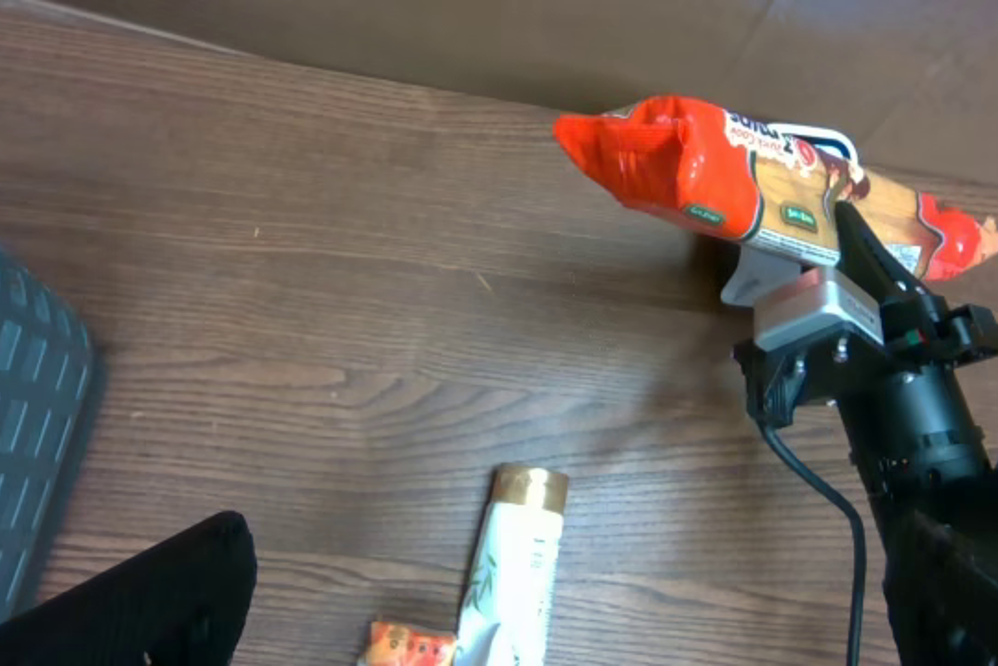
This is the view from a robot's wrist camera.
[request] how far do my fingers have to go to hit the packet @ (697,165), each way
Answer in cm.
[reply] 5.8 cm to the right, then 2.3 cm up, then 19.8 cm forward.
